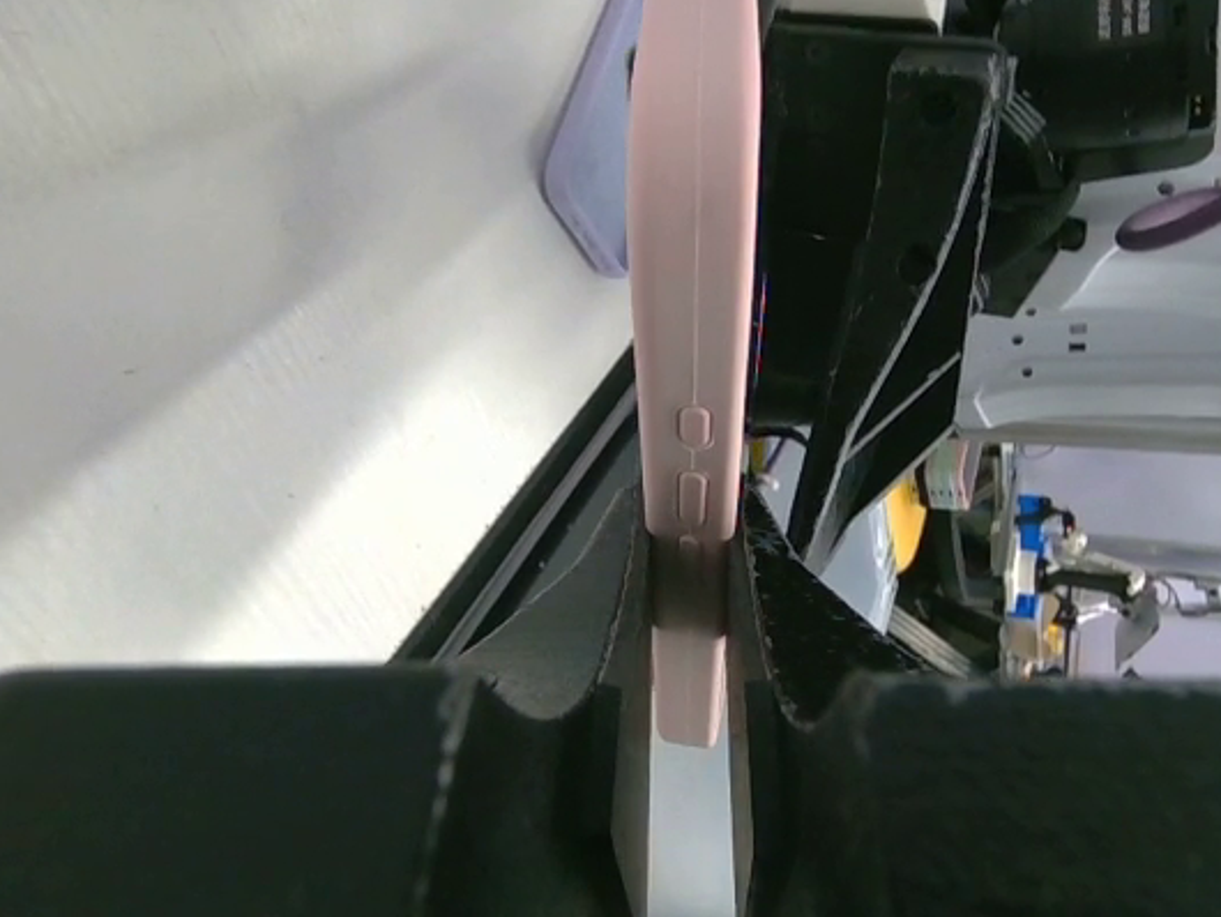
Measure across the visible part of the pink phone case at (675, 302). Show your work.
Actual size ≈ 1.3 cm
Endpoints: (632, 301), (752, 305)
Size in pixels = √((752 − 632)² + (305 − 301)²) = 120 px
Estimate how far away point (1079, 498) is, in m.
3.045
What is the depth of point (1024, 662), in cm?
295.6
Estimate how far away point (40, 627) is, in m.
0.206
